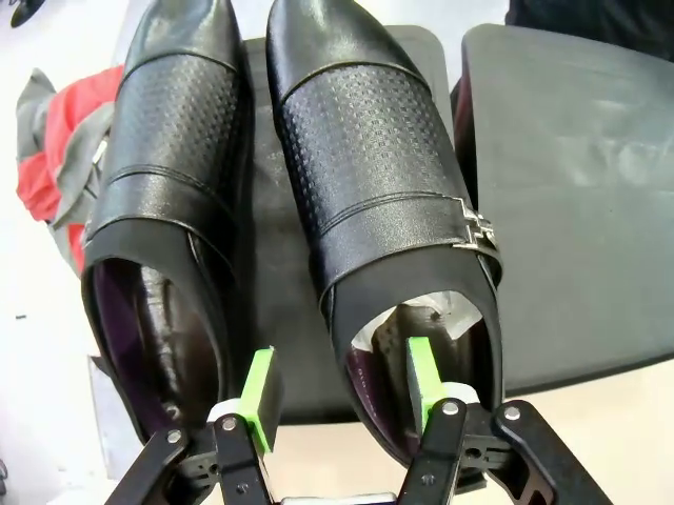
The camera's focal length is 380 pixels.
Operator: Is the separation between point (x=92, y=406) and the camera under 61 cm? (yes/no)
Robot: No
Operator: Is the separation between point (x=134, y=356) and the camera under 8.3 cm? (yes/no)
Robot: No
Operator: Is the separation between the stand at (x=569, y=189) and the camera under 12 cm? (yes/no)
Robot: No
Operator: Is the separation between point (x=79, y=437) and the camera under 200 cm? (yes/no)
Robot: Yes
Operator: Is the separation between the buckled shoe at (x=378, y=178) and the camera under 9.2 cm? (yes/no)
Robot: No
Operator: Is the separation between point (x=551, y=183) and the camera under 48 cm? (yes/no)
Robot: Yes
